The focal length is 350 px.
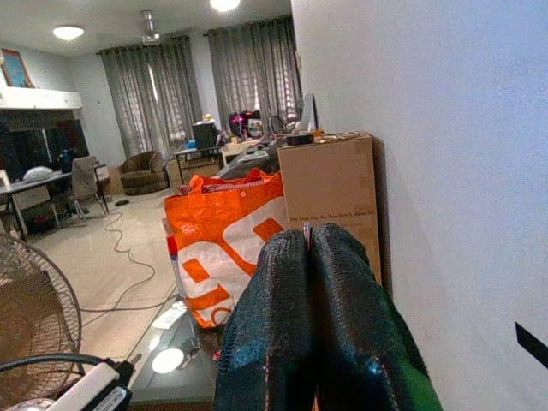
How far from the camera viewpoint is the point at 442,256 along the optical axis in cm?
41.5

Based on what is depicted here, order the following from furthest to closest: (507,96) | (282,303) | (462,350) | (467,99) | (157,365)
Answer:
(157,365), (462,350), (467,99), (507,96), (282,303)

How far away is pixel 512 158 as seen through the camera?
26.2cm

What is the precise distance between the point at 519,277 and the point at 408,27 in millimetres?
340

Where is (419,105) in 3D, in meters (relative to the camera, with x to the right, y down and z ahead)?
(0.192, -0.128, 0.442)

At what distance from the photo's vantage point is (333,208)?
2.121 feet

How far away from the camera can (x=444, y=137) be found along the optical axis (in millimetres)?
377

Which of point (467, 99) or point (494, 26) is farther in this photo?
point (467, 99)

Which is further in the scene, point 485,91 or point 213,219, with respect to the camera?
point 213,219

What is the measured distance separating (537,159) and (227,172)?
807 millimetres

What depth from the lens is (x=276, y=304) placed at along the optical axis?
6.3cm

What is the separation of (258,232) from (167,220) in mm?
224

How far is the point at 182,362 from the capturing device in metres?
0.74

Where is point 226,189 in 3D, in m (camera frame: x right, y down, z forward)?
(-0.100, -0.033, 0.773)

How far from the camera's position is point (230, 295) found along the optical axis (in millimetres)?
797

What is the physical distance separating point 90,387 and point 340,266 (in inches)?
7.76

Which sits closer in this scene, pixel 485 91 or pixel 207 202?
pixel 485 91

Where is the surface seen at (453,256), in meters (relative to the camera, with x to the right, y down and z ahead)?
(0.206, 0.059, 0.384)

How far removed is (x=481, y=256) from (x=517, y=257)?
0.06m

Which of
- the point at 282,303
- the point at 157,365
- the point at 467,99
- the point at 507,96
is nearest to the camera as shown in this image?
the point at 282,303

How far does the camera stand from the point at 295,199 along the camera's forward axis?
0.66m

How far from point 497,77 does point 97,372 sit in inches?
14.07

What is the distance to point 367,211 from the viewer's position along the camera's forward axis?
63.3 cm
